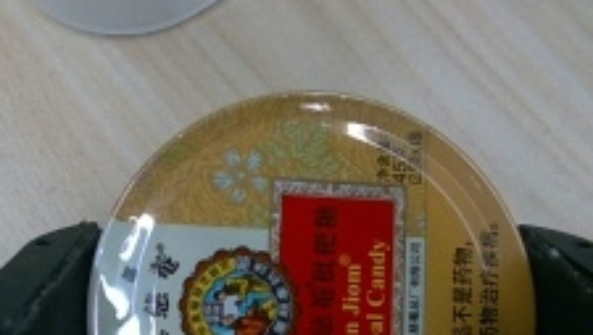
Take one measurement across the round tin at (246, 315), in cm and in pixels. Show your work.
Actual size ≈ 6.0 cm
Opposite edges: (90, 315), (531, 315)
Size in pixels = 531 − 90 = 441 px
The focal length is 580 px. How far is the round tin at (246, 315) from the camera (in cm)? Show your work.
Distance from the camera = focal length × actual size ÷ size in pixels = 580 × 6.0 ÷ 441 = 7.9 cm
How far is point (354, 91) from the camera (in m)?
0.128
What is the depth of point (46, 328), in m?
0.069
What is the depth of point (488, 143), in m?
0.126
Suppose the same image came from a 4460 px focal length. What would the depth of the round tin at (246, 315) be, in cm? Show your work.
Distance from the camera = focal length × actual size ÷ size in pixels = 4460 × 6.0 ÷ 441 = 60.7 cm
